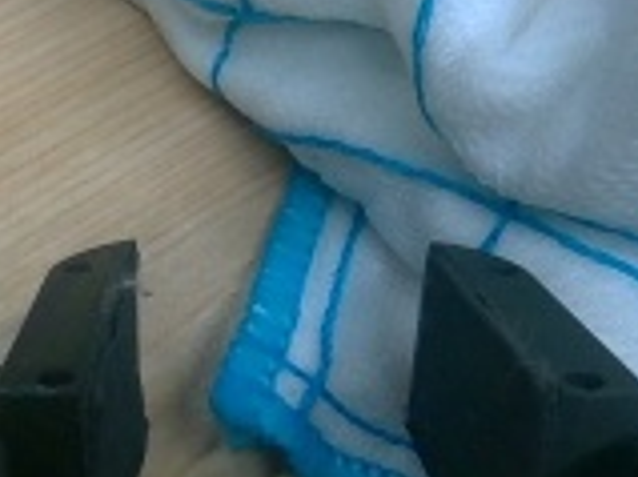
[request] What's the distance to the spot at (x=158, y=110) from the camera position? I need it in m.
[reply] approximately 0.131 m
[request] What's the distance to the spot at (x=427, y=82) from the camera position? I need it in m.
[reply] approximately 0.101 m
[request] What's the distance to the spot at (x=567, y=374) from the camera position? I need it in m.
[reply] approximately 0.072 m
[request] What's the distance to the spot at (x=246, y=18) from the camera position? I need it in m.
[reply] approximately 0.119 m
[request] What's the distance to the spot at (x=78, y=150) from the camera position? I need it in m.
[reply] approximately 0.126 m
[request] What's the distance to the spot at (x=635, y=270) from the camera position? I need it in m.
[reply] approximately 0.102 m
